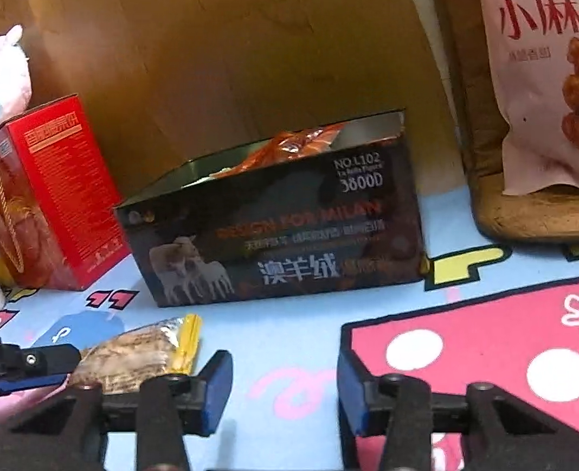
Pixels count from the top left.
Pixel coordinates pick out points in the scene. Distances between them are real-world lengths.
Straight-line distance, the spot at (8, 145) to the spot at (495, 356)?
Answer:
About 43.6 cm
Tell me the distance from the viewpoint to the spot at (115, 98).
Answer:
About 41.5 cm
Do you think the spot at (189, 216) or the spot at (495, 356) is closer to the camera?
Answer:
The spot at (495, 356)
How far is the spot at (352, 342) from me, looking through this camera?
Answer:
About 19.5 cm
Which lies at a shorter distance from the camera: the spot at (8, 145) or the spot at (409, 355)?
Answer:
The spot at (409, 355)
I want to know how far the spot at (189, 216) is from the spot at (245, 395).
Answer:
About 11.9 cm
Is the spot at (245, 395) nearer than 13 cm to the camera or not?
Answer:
No
